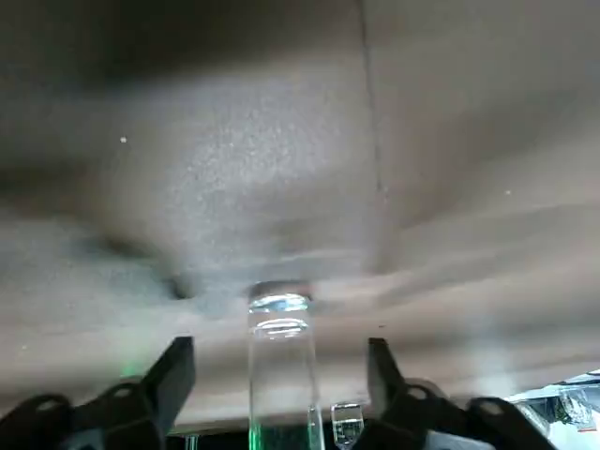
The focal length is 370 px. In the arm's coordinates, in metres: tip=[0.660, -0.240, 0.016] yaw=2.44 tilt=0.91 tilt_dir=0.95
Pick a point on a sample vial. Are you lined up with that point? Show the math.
Sample vial: at (278, 323)
Spot straight below the gripper: (279, 310)
Offset right in the image ≈ 0.001 m
Offset up in the image ≈ 0.015 m (measured in the arm's xy plane; from this camera angle, the point appears below the landing spot)
Image right, in the arm's axes = (cos(yaw), sin(yaw)) = (cos(2.44), sin(2.44)) = (-0.764, 0.645)
Image up, in the arm's axes = (-sin(yaw), cos(yaw)) = (-0.645, -0.764)
Move = offset right · image right + offset up · image up = 0.001 · (-0.764, 0.645) + 0.015 · (-0.645, -0.764) = (-0.010, -0.011) m
New position = tip + move = (0.660, -0.240) + (-0.010, -0.011) = (0.650, -0.251) m
Length of the move = √((-0.010)² + (-0.011)²) = 0.015 m
Lined up (within 0.02 m)? 0.015 < 0.02, so yes
